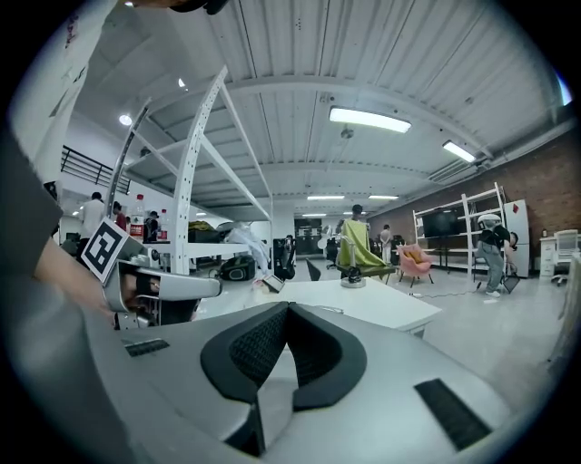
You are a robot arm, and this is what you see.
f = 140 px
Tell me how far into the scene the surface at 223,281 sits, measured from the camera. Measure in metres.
1.36
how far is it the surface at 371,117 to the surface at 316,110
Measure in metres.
0.78
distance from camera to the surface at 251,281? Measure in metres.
1.41
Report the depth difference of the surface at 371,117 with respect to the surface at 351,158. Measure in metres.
-1.48
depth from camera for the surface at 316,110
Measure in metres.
1.57
